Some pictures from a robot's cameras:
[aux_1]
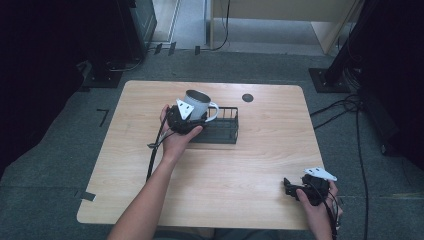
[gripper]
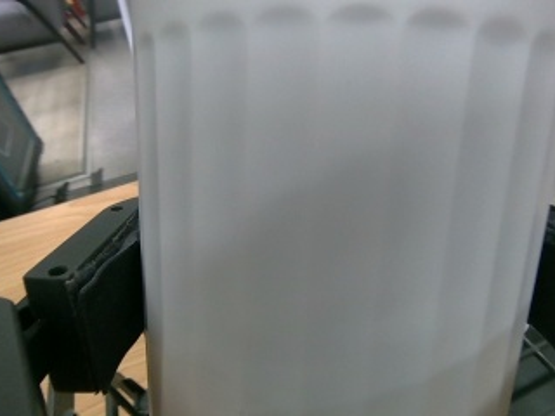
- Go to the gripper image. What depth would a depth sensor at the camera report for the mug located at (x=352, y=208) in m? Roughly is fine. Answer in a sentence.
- The camera is separated from the mug located at (x=352, y=208) by 0.05 metres.
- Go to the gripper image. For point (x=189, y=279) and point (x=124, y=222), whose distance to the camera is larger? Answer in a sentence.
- Seen from the camera, of point (x=189, y=279) and point (x=124, y=222) the further one is point (x=124, y=222).
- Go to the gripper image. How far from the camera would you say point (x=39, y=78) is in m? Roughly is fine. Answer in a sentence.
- The z-distance from the camera to point (x=39, y=78) is 2.46 metres.
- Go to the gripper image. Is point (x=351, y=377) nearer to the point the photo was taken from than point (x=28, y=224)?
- yes
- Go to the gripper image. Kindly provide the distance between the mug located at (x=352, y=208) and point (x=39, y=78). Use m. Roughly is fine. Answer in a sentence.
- The actual distance between the mug located at (x=352, y=208) and point (x=39, y=78) is close to 2.99 metres.
